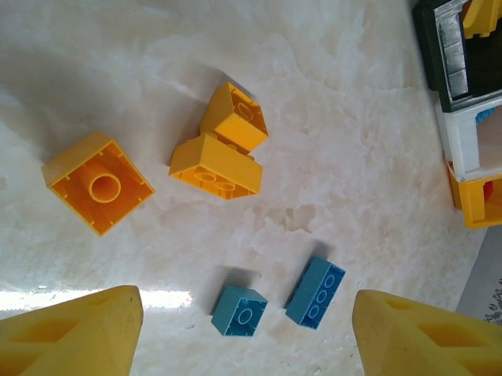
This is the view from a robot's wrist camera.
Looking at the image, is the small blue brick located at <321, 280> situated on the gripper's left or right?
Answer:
right
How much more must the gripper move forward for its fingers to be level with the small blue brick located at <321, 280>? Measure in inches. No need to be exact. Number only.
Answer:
6
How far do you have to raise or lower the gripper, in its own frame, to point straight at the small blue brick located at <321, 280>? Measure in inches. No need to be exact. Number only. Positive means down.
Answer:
5
